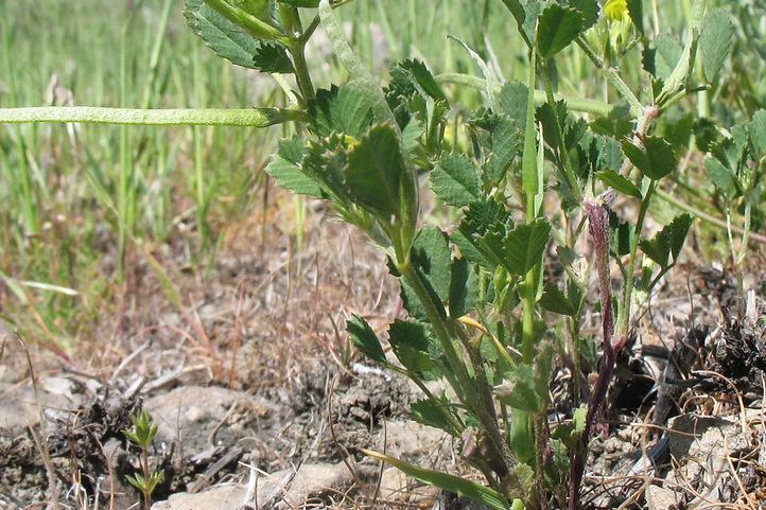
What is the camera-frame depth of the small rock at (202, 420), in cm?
25.5
